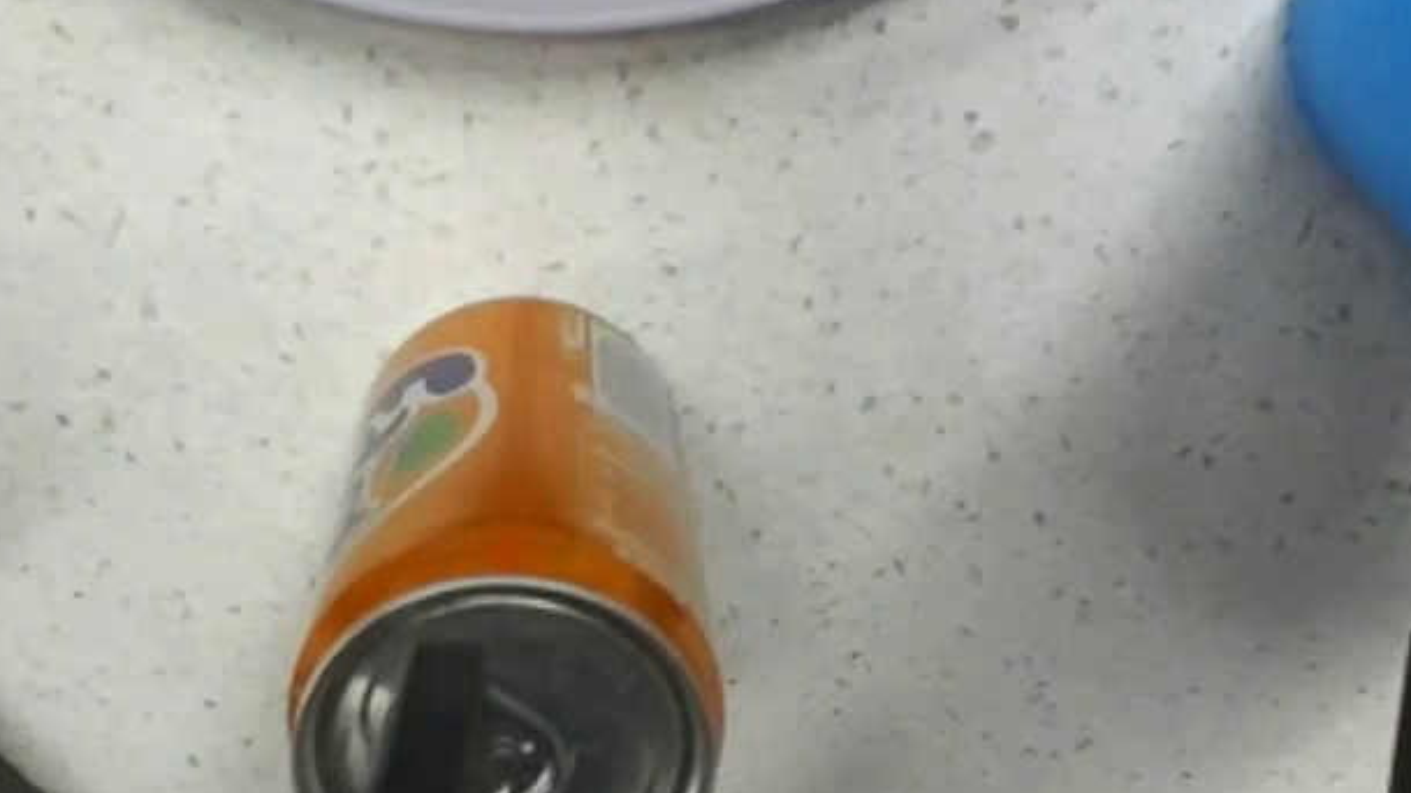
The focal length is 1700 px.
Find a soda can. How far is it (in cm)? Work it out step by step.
Location: (513, 541)
Edges: (329, 555), (716, 661)
Span in the image = √((716 - 329)² + (661 - 555)²) = 401 px
Real span ≈ 5.0 cm
Depth = focal length · real span / span in the image = 1700 · 5.0 / 401 = 21.2 cm
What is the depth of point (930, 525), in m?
0.31
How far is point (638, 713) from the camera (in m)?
0.20
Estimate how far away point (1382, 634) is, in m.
0.33
